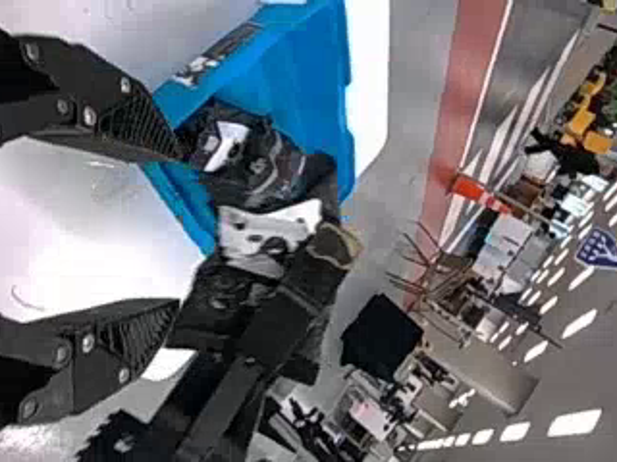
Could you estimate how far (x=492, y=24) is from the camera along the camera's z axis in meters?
3.111

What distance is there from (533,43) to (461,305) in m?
4.946

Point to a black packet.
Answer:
(268, 231)

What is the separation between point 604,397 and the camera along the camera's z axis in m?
4.440

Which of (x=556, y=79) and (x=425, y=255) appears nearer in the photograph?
(x=425, y=255)

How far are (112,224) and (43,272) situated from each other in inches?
2.87

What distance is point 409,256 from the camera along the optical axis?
16.689ft

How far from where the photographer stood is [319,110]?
20.03 inches

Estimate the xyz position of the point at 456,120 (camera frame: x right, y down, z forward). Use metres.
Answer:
(1.347, -1.014, 3.777)

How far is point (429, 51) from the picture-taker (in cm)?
257.7

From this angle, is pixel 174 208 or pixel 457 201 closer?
pixel 174 208

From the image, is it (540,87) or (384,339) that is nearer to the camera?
(384,339)

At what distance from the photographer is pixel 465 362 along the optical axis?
6.964m

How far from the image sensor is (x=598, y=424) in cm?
423.8

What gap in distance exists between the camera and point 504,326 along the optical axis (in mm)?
7967

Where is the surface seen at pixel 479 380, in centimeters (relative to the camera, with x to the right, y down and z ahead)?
(280.6, 246.1, 679.5)

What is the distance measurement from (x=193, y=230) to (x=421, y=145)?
328.3cm

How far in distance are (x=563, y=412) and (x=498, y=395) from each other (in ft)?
5.496
